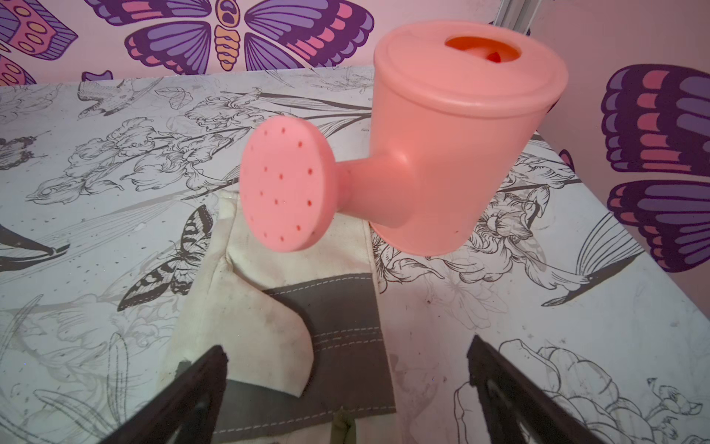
(1) The gripper must shift which way to line up with the watering can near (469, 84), left or right?
Solution: right
(2) Teleop check: in the wrist view, should I jog up or down to line up with the watering can, and how far? No need to be exact.
Solution: up: 9 centimeters
(3) Along the approach axis only, how far from the fingertips to the watering can? No need to be exact.
Solution: 6 centimeters
